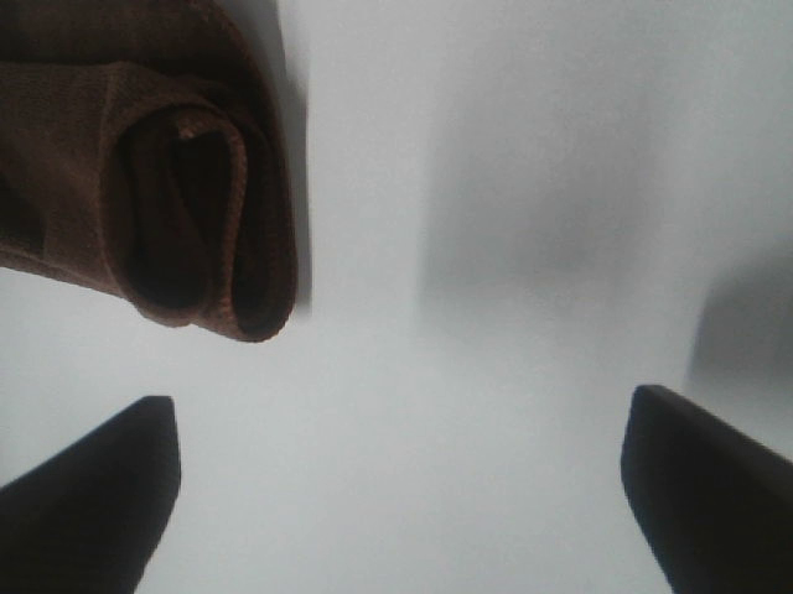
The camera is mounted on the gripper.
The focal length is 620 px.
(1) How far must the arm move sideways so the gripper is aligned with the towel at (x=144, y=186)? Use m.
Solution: left: 0.068
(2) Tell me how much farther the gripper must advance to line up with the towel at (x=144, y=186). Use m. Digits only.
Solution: 0.069
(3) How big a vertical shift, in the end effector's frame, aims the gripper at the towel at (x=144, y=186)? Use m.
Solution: up: 0.034
